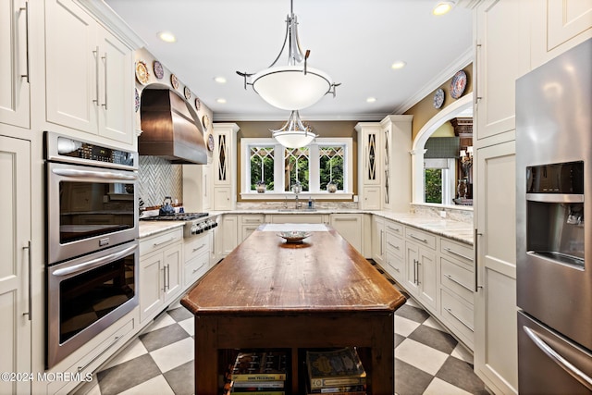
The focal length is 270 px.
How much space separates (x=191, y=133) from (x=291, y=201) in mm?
2371

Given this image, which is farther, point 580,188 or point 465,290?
point 465,290

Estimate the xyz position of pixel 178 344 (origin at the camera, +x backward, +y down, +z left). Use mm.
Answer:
(-2182, 1186, 944)

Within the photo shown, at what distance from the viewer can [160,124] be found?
2967mm

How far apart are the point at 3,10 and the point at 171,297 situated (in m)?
2.45

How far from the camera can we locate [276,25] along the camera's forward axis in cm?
234

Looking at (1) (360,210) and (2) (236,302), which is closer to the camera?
(2) (236,302)

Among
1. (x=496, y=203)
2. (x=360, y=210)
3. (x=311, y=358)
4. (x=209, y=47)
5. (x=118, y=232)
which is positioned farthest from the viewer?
(x=360, y=210)

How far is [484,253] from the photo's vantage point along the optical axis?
1595 mm

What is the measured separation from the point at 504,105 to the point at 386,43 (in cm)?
161

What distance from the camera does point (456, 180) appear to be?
5750 millimetres

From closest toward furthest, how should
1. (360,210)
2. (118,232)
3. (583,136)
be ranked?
(583,136), (118,232), (360,210)

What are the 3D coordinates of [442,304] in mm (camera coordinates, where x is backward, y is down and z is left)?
(-2377, 943, -1288)

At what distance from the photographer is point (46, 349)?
4.56ft

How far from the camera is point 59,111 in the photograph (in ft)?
4.84

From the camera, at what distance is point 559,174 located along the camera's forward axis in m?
1.02

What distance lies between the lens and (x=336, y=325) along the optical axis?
97cm

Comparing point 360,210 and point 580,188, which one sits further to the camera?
point 360,210

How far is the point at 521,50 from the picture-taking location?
1.31 meters

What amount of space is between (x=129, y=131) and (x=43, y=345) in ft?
4.76

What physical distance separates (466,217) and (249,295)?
2778mm

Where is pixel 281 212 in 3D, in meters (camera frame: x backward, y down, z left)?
(-4.57, 0.25, 0.24)

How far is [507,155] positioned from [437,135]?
4487 mm
